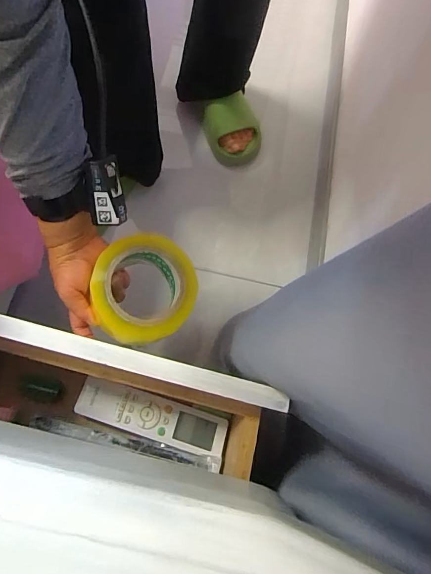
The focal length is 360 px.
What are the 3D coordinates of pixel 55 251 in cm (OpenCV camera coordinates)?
(-17.1, -3.9, 37.9)

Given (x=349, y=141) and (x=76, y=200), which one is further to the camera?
(x=349, y=141)

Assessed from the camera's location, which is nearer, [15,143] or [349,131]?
[15,143]

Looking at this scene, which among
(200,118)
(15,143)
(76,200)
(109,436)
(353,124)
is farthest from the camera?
(200,118)

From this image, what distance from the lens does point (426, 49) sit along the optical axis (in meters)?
0.413

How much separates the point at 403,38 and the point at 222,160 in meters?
0.341

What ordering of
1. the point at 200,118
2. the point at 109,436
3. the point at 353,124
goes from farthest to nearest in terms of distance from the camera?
the point at 200,118 > the point at 353,124 > the point at 109,436

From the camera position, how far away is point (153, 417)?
1.569ft

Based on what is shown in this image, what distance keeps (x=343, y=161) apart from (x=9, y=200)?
51.6 cm

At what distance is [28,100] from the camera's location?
0.880 ft

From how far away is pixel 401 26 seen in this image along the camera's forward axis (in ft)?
1.583

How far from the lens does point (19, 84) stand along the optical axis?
10.08 inches

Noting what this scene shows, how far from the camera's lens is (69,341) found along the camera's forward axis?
381 millimetres

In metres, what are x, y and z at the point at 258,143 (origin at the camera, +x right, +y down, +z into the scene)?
(0.086, -0.296, 0.715)

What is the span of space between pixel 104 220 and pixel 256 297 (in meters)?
0.352

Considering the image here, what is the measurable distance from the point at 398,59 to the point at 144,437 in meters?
0.601

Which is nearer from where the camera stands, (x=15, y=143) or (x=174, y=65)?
(x=15, y=143)

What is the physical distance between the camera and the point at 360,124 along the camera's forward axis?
55.8 cm

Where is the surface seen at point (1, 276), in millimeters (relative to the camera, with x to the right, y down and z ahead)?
(-268, -15, 446)

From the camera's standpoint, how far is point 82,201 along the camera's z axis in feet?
1.184

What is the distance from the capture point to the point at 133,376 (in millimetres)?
419

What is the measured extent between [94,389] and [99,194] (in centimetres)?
26.7

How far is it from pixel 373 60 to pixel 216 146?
295 mm
